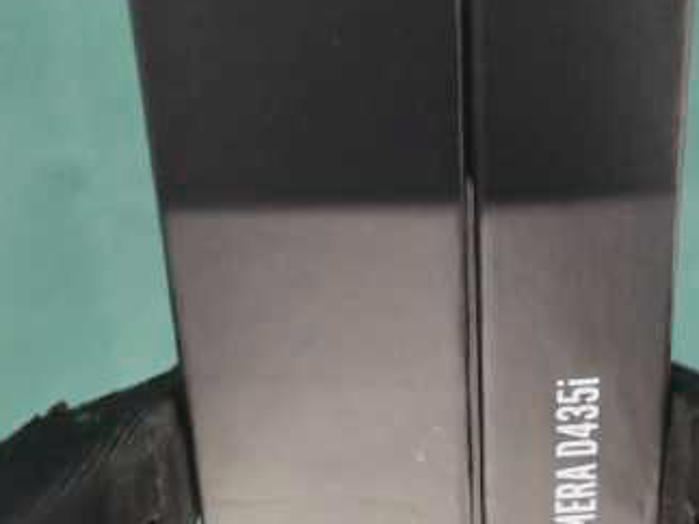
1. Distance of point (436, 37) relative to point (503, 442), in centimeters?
4.4 centimeters
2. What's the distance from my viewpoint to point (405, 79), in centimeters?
13.4 centimeters
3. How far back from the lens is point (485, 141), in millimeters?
136 millimeters
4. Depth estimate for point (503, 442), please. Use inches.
5.8 inches
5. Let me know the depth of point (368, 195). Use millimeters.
138 millimeters
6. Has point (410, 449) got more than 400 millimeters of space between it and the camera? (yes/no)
no
